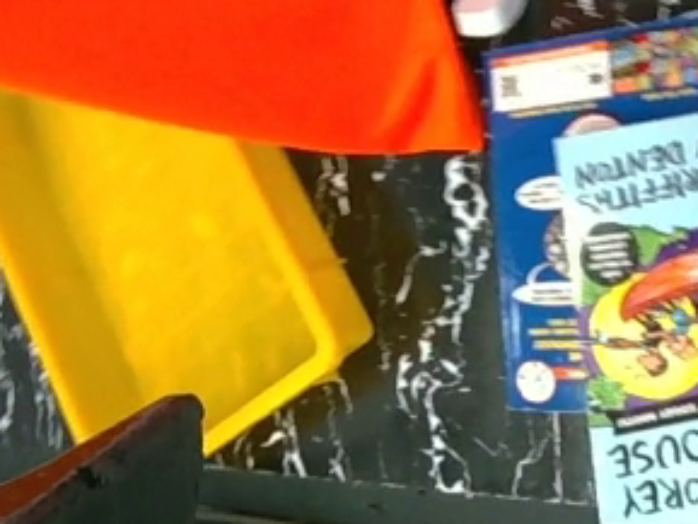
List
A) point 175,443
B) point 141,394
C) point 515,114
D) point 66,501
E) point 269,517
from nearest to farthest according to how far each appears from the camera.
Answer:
point 66,501 → point 175,443 → point 515,114 → point 269,517 → point 141,394

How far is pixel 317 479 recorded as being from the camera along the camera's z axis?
0.643 meters

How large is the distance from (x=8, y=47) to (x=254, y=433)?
1.118 ft

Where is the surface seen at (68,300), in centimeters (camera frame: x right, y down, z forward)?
(-20.7, 3.0, 73.8)

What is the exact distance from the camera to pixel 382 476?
23.83 inches

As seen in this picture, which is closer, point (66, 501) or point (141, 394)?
point (66, 501)

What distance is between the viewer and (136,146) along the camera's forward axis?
72.3 cm

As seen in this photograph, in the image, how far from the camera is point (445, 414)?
0.572 m

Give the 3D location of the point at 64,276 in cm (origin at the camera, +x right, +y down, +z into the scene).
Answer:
(-21.2, 1.2, 74.5)

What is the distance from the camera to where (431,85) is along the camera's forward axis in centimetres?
53.0

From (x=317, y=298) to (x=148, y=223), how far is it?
218 mm

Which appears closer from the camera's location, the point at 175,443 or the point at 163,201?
the point at 175,443

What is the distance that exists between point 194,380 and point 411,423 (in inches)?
7.38

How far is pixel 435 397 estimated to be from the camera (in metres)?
0.576

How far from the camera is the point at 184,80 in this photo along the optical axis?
0.464 metres

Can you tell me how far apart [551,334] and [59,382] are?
37.5 centimetres

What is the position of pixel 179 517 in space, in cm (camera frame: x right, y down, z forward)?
(-2.5, 3.8, 14.2)

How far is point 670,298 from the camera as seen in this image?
435mm

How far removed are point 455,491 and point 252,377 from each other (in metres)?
0.172

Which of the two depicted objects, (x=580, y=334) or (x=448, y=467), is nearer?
(x=580, y=334)

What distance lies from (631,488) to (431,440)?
0.510ft

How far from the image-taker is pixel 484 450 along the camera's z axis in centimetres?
55.8

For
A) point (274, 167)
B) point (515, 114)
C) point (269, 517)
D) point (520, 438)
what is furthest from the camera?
point (269, 517)
